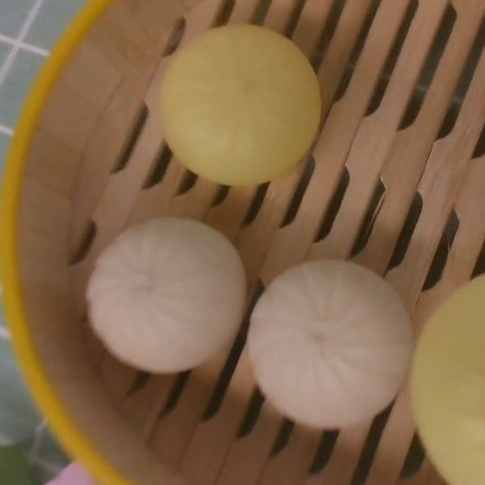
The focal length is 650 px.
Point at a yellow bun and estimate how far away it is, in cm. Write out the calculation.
Pixel: (239, 88)
Endpoints: (160, 104), (320, 104)
Apparent span = 320 − 160 = 160 px
Real span ≈ 5.3 cm
Depth = focal length × real span ÷ apparent span = 650 × 5.3 ÷ 160 = 21.5 cm
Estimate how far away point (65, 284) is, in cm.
23.3
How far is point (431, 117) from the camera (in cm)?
23.1
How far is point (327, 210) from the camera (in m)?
0.233
